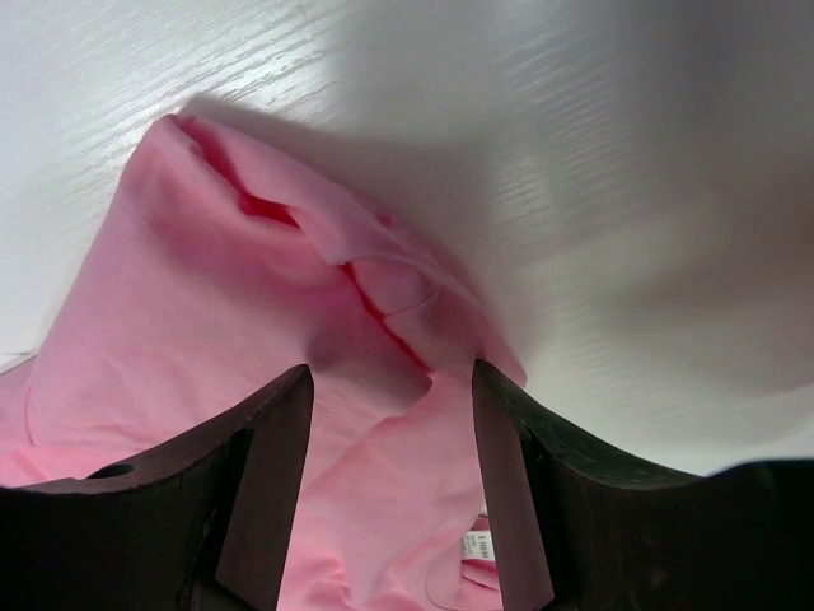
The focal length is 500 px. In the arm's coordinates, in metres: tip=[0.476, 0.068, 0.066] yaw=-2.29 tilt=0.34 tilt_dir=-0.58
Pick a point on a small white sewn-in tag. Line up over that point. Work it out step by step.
Small white sewn-in tag: at (478, 547)
Where the gripper would land: (394, 351)
Gap right in the picture ~ 0.037 m
Gap up in the picture ~ -0.141 m
Picture right, in the arm's axes = (cos(yaw), sin(yaw)) = (cos(-2.29), sin(-2.29)) = (-0.659, -0.752)
Picture up, in the arm's axes = (-sin(yaw), cos(yaw)) = (0.752, -0.659)
Move = gap right * picture right + gap up * picture up = 0.037 * (-0.659, -0.752) + (-0.141) * (0.752, -0.659) = (-0.130, 0.065) m
Goal = tip + move = (0.476, 0.068) + (-0.130, 0.065) = (0.346, 0.133) m
Distance to move = sqrt((-0.130)**2 + 0.065**2) = 0.145 m
Lined up before the move (within 0.02 m)? 0.145 >= 0.02, so no
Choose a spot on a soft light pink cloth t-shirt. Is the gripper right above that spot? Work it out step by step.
Soft light pink cloth t-shirt: at (235, 267)
Where the gripper would land: (394, 351)
Gap right in the picture ~ -0.046 m
Gap up in the picture ~ 0.028 m
Picture right, in the arm's axes = (cos(yaw), sin(yaw)) = (cos(-2.29), sin(-2.29)) = (-0.659, -0.752)
Picture up, in the arm's axes = (-sin(yaw), cos(yaw)) = (0.752, -0.659)
Move = gap right * picture right + gap up * picture up = -0.046 * (-0.659, -0.752) + 0.028 * (0.752, -0.659) = (0.051, 0.016) m
Goal = tip + move = (0.476, 0.068) + (0.051, 0.016) = (0.527, 0.084) m
Distance to move = sqrt(0.051**2 + 0.016**2) = 0.053 m
Lined up (within 0.02 m)? 0.053 >= 0.02, so no
